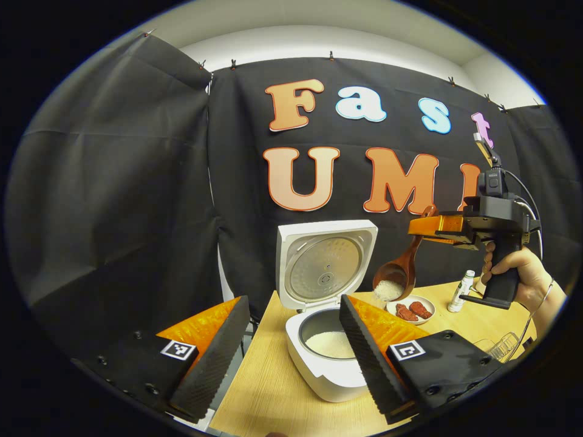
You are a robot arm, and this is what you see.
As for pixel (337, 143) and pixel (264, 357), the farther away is pixel (337, 143).
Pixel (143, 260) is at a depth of 500 mm.
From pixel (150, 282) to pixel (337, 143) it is 951 mm.
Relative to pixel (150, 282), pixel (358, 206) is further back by 272 mm.
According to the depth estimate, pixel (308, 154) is 786 mm from the camera.
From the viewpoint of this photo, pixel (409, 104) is 639 mm away.
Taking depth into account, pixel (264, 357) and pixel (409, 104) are 1250 mm apart.
